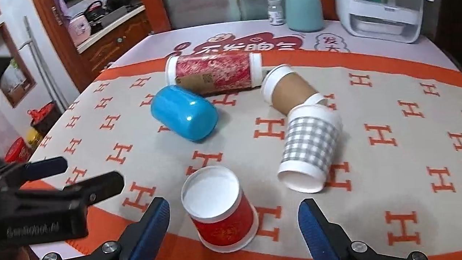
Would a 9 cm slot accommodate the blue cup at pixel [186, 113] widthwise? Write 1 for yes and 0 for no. 1
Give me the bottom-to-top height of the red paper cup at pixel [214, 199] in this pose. 7.7 cm.
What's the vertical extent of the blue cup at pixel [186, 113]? 6.2 cm.
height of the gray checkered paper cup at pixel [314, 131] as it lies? 7.0 cm.
